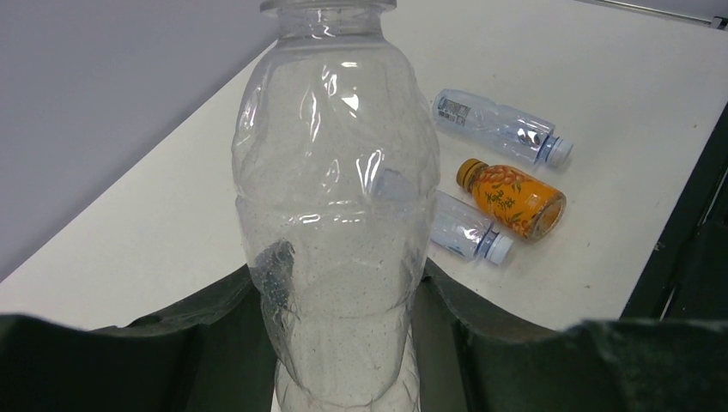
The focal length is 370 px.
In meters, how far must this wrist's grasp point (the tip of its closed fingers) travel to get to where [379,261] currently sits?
0.066

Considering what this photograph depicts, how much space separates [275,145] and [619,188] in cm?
49.2

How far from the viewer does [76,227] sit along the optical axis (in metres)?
0.578

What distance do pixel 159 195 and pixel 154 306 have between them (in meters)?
0.185

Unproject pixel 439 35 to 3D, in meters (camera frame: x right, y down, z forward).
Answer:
(0.137, -0.307, 0.647)

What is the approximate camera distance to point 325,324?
85 millimetres

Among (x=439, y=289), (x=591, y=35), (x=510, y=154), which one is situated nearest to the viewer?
(x=439, y=289)

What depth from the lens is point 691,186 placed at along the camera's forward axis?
0.430m

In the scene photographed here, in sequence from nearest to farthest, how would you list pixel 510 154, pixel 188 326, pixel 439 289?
pixel 188 326, pixel 439 289, pixel 510 154

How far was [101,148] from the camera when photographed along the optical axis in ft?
1.899

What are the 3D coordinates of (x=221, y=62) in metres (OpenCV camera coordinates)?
(-0.256, -0.269, 0.670)

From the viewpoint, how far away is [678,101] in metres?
0.490

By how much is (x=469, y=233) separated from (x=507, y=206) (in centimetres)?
5.0

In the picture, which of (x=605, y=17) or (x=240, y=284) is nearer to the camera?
(x=240, y=284)

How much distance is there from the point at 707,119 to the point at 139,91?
80.6 cm

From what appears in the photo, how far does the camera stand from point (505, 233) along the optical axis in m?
0.432

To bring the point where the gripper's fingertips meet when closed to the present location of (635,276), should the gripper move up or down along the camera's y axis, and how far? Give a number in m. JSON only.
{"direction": "down", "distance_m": 0.054}

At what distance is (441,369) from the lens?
80 millimetres

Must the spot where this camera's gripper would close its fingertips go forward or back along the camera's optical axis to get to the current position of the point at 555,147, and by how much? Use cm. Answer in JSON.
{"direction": "forward", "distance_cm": 29.6}

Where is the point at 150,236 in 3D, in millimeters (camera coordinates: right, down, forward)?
(-311, 38, 544)

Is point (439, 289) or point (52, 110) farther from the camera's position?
point (52, 110)

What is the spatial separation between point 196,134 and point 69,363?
666 millimetres

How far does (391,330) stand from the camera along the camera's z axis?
9.0 cm

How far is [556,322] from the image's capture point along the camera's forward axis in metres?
0.385

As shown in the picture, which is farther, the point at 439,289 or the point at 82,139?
the point at 82,139

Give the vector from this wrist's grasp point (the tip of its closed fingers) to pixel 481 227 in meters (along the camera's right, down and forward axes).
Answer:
(0.138, 0.002, 0.265)
